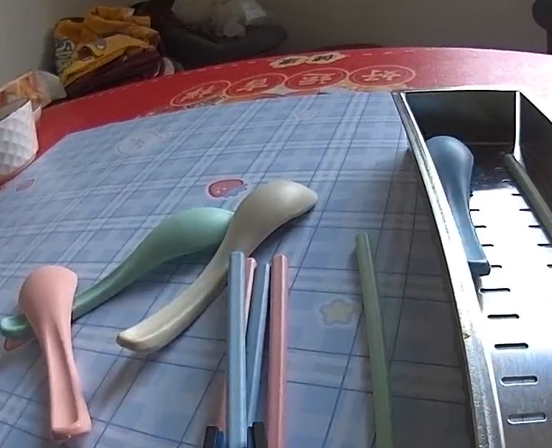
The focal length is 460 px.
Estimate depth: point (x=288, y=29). 128.1 centimetres
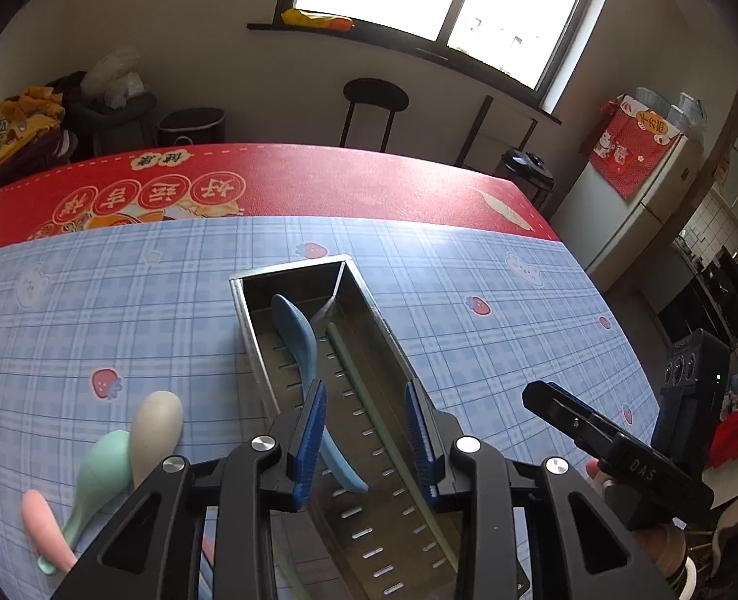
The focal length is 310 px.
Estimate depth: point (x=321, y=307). 25.5 centimetres
